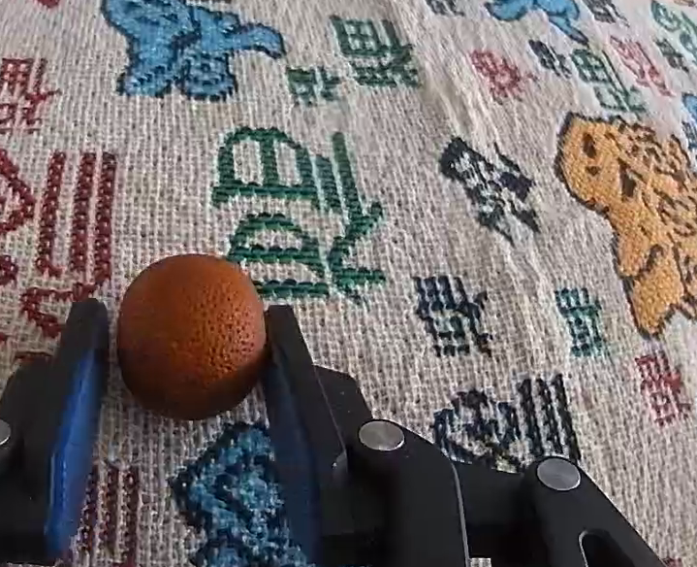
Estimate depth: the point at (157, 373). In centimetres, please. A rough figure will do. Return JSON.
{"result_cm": 10}

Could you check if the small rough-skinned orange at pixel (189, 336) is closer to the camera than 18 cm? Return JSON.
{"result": true}

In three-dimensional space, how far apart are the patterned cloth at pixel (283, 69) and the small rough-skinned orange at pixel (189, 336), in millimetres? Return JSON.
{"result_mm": 111}

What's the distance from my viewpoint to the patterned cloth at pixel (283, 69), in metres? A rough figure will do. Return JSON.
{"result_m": 0.18}

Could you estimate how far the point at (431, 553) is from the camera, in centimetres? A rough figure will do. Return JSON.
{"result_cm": 6}

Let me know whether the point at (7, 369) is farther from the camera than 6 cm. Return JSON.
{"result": true}

